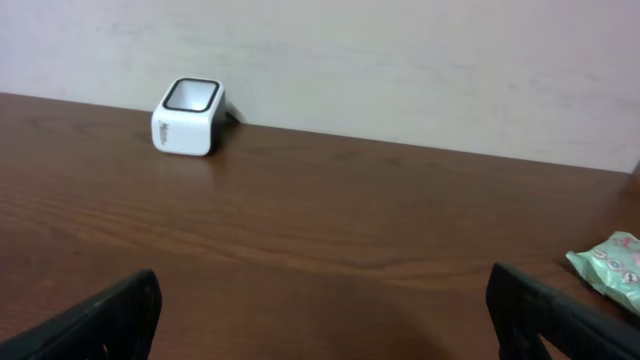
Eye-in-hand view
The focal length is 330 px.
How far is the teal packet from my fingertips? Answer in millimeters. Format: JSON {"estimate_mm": 368}
